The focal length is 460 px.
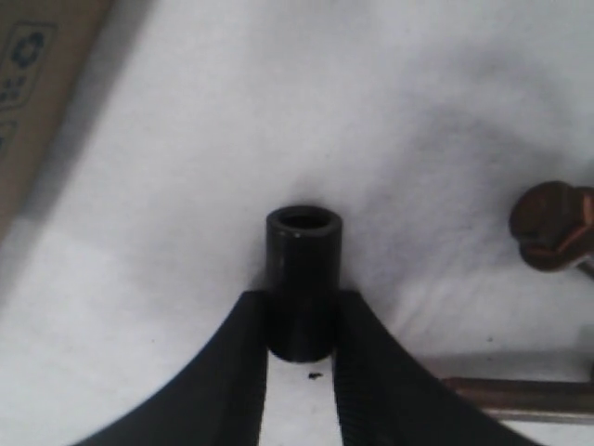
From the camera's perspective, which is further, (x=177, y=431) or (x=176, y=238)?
(x=176, y=238)

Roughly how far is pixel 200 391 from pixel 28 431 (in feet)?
0.35

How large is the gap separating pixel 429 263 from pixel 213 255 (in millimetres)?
54

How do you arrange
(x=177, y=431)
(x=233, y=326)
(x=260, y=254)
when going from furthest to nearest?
1. (x=260, y=254)
2. (x=233, y=326)
3. (x=177, y=431)

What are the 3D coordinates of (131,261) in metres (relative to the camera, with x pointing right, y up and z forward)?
(-0.043, -0.015, 0.119)

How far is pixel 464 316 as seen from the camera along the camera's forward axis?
4.53 inches

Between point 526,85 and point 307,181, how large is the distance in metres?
0.05

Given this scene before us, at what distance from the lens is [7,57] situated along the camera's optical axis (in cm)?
7.7

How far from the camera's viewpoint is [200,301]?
12.2cm

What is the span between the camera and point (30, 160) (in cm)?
10.6

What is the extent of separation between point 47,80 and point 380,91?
0.223 ft

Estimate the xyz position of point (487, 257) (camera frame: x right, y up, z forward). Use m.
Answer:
(0.045, -0.013, 0.109)

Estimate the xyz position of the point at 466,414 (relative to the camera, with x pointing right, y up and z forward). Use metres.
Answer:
(0.024, -0.030, 0.067)

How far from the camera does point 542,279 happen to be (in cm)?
11.0

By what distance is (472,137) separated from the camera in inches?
3.95

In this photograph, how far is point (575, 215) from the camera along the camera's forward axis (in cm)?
9.0

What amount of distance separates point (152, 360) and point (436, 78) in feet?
0.34

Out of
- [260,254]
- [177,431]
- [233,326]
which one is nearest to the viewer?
[177,431]

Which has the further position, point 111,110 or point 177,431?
point 111,110

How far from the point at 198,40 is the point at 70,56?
26mm

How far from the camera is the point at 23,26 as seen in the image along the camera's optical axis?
7.6cm

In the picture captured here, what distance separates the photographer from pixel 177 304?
0.12 meters

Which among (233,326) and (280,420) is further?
(280,420)
